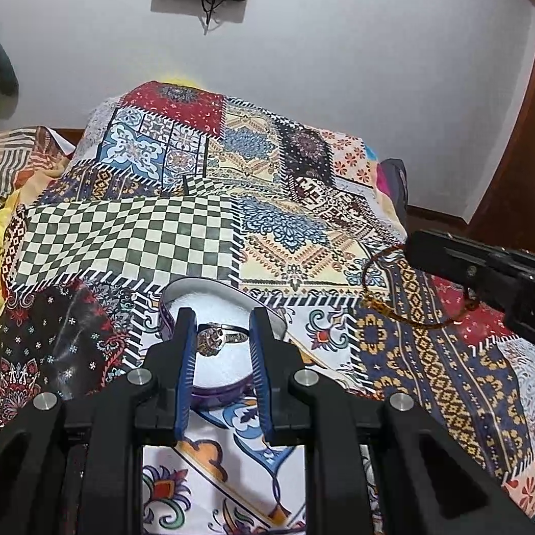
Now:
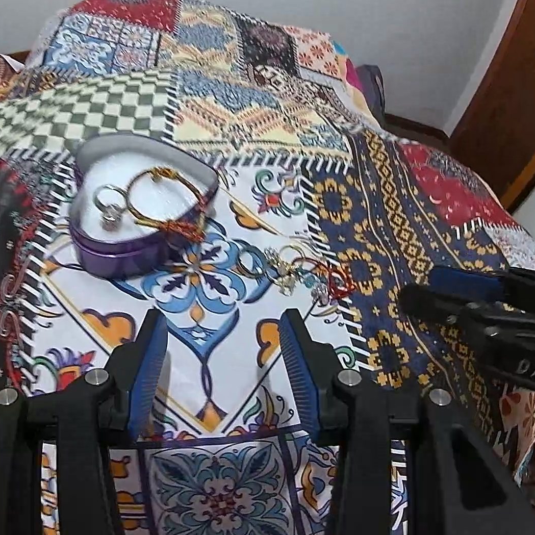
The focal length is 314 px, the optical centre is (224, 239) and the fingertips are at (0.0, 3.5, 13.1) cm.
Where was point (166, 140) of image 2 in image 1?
[233, 278]
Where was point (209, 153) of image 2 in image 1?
[270, 293]
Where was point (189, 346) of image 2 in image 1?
[262, 464]
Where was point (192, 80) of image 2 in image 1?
[251, 212]
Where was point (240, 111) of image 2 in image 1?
[297, 250]
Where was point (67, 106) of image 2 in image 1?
[139, 231]
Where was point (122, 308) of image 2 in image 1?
[209, 436]
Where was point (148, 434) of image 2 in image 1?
[230, 529]
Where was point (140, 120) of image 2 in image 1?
[208, 254]
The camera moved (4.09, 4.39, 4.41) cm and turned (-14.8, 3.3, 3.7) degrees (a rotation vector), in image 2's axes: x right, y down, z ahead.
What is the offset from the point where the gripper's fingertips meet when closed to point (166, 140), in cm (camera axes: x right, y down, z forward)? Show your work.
In image 1: (233, 278)
Lens distortion: too large to triangulate
Depth ≈ 26.0 cm
Right of the camera ≈ -5.1 cm
Down from the camera ≈ -8.6 cm
Offset = (right, down, depth) - fingertips = (-5.1, -8.6, 26.0) - (0.0, 3.5, 13.1) = (-5.1, -12.1, 12.9) cm
Between the fingers? no
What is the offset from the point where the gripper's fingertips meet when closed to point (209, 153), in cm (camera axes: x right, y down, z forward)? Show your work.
In image 1: (270, 293)
Lens distortion: small
With the camera's turn undone = (270, 293) rotated by (14.8, -3.3, -3.7) degrees = (252, 209)
Parallax in y = 209 - 153 = 56 px
Pixels from centre = 209 - 239 = -30 px
Depth = (focal length × move down - pixels from centre × move ahead) / parallax = (314 × 4.39 - (-30) × 4.41) / 56 = (1378.46 - (-132.3)) / 56 = 1510.76 / 56 = 27.0 cm
Right of the camera ≈ -1.4 cm
Down from the camera ≈ -7.5 cm
Offset = (right, down, depth) - fingertips = (-1.4, -7.5, 27.0) - (0.0, 3.5, 13.1) = (-1.4, -11.0, 13.9) cm
Between the fingers? no
